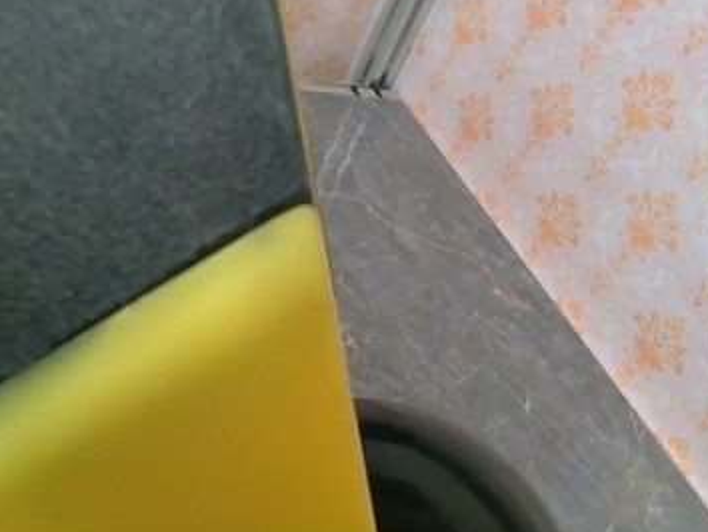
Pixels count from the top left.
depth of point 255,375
about 6.1 cm
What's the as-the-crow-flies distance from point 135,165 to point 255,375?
about 1.8 cm
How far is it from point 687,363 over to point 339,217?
about 29.3 cm
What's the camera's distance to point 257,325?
about 6.1 cm
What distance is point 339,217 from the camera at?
about 63.2 cm
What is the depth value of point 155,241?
about 6.1 cm
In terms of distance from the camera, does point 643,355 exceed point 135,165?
yes
